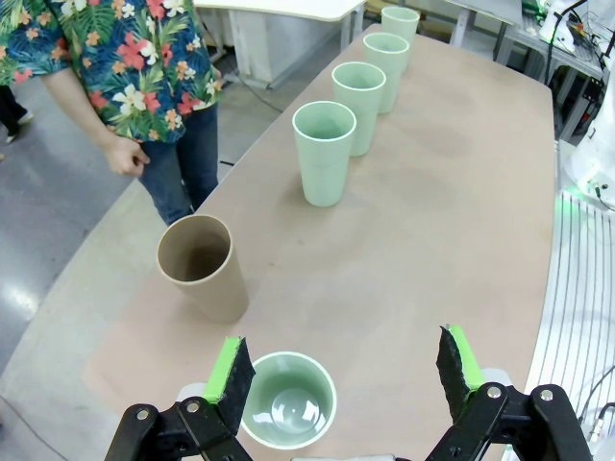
the surface at (123, 168) further from lens than the surface at (305, 299)
Answer yes or no. yes
Please report the distance between the lens and the surface at (534, 252). Answer in centimeters. 53 centimeters
Distance from camera to the surface at (297, 87): does it exceed 400 centimeters? Answer yes or no. no
